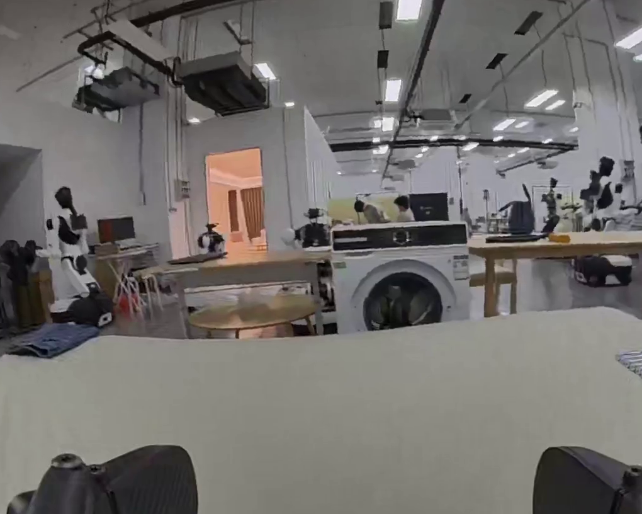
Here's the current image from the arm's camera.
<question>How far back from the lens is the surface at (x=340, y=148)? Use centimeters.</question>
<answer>Its depth is about 857.1 centimeters.</answer>
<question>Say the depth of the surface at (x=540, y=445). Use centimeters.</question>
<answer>Close to 38.4 centimeters.</answer>
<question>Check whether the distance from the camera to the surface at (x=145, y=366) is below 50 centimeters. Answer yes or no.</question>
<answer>no</answer>
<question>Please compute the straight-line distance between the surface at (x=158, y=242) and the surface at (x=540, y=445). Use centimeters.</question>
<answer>651.5 centimeters or so.</answer>
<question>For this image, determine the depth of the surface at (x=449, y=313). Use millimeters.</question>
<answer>It's about 1502 millimeters away.</answer>
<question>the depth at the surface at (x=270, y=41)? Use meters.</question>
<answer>The camera is 7.233 meters from the surface at (x=270, y=41).</answer>
